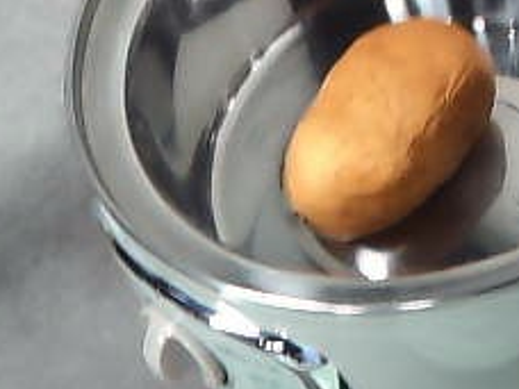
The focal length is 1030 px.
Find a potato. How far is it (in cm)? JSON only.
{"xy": [399, 110], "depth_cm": 36.3}
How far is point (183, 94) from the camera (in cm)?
42.3
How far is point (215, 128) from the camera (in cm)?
44.5
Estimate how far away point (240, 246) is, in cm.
42.6
